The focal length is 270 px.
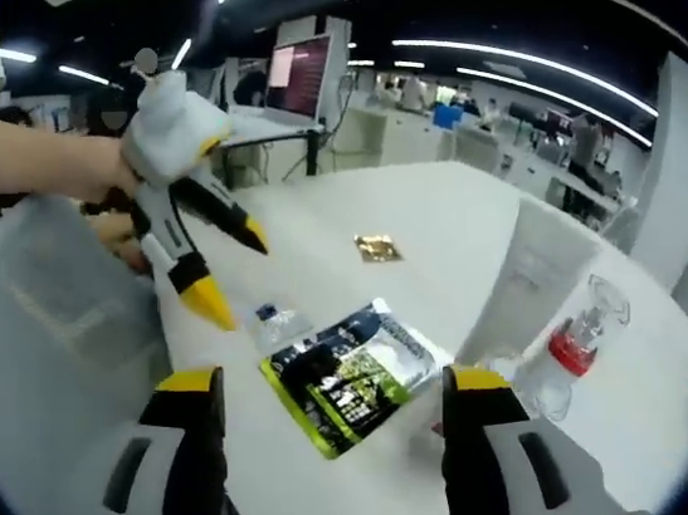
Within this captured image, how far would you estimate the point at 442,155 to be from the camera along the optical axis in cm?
233.8

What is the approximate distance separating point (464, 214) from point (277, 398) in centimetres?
56.4

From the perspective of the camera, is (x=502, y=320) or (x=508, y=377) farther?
(x=502, y=320)

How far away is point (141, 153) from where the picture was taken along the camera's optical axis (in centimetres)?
14.2

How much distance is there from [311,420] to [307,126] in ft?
2.004

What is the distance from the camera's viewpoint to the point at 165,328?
0.245 meters

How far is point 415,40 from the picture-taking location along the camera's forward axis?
141.66 inches

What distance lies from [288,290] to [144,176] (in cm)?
21.6

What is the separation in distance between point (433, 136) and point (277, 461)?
8.978ft

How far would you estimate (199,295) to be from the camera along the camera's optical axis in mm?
173

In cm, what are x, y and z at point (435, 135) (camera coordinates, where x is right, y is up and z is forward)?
(91.1, 119.7, 231.4)

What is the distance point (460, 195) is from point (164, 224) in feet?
2.377

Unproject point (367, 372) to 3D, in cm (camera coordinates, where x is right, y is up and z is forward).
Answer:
(2.3, -11.0, 23.7)

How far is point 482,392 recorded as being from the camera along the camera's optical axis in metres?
0.079

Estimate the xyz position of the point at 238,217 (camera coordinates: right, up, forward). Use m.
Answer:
(-0.103, 0.038, 0.244)

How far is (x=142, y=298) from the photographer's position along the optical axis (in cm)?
27.2

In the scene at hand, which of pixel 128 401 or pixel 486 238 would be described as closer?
pixel 128 401

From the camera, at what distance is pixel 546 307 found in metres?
0.132

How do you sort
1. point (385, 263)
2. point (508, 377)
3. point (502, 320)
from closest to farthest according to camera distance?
point (508, 377) < point (502, 320) < point (385, 263)

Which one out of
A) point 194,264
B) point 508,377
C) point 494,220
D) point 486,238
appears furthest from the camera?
point 494,220

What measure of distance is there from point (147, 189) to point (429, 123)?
304.6 centimetres

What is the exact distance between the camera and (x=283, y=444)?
0.173 metres
